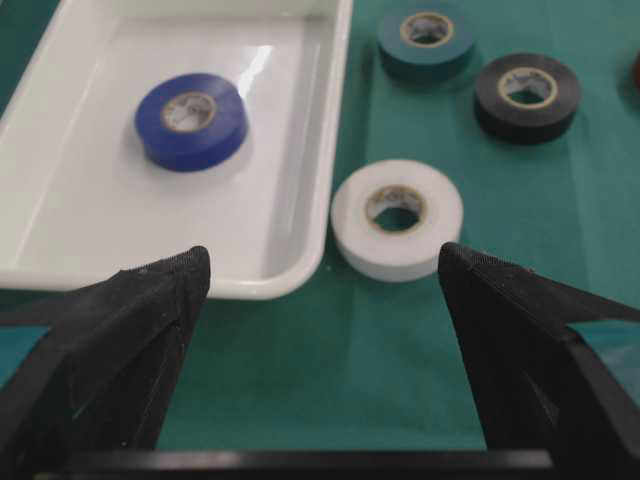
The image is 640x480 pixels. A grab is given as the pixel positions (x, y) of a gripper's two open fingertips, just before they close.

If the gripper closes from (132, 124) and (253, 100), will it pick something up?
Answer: Yes

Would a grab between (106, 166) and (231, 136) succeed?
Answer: No

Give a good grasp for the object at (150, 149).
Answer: [[132, 150], [255, 107]]

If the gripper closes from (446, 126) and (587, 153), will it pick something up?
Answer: No

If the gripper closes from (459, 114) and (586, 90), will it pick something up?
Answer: Yes

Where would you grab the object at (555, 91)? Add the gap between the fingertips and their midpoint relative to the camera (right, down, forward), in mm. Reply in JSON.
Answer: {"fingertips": [[457, 92], [593, 115]], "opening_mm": 89, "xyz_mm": [141, -88, 423]}

